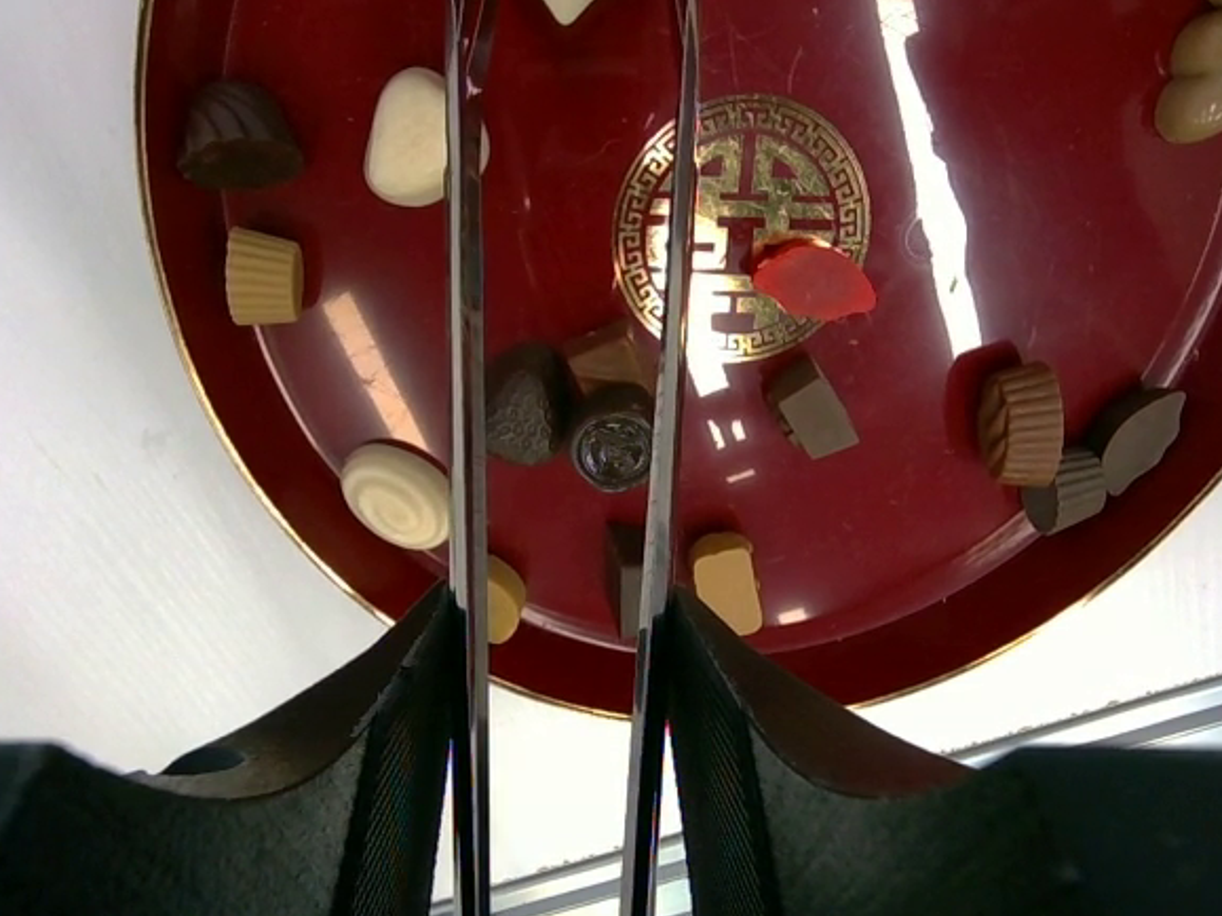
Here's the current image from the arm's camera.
Hit the red plate seen at 967,142 sideways toward the farthest side edge of the frame. Which way is that, right or left? Answer: left
To move the red plate seen at 967,142 away from the middle of the image, do I slide it right or left? Answer: right
